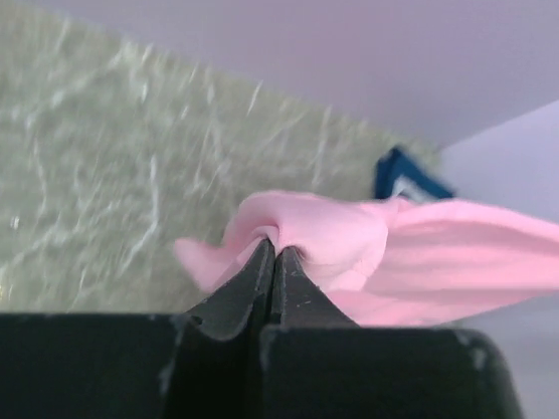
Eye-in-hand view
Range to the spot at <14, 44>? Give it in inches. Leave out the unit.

18.2

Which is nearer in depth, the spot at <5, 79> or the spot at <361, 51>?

spot at <5, 79>

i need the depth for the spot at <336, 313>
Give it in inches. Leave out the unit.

3.2

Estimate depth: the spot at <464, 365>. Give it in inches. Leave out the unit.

1.2

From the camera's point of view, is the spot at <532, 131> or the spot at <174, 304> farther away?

spot at <532, 131>

